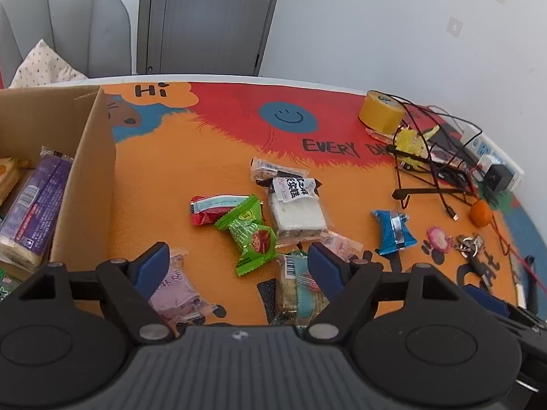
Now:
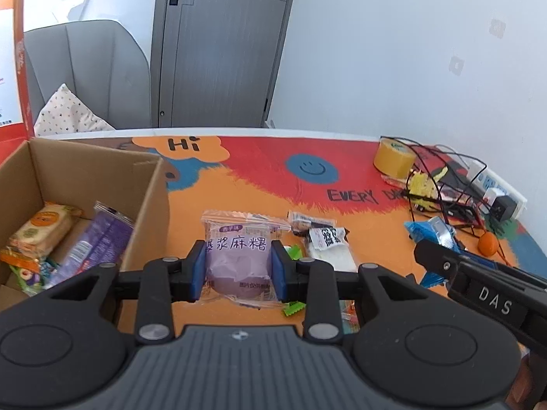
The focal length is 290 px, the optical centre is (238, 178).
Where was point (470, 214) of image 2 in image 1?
[462, 179]
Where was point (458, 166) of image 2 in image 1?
[452, 129]
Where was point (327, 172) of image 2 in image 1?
[304, 121]
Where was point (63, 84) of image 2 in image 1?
[41, 40]
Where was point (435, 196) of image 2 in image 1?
[425, 156]
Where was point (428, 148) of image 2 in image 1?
[420, 108]
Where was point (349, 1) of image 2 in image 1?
out of view
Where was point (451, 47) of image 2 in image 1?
[449, 8]
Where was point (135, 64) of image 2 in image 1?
[115, 18]
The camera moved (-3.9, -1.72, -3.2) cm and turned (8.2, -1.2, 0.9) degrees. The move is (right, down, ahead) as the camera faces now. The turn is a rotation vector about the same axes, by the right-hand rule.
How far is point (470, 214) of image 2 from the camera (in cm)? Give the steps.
Match in image 1: (462, 179)
Lens distortion: too large to triangulate
Estimated depth ~ 43.7 cm
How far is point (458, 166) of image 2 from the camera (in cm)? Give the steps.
Match in image 1: (452, 129)
Lens distortion: too large to triangulate
Estimated depth ~ 62.6 cm
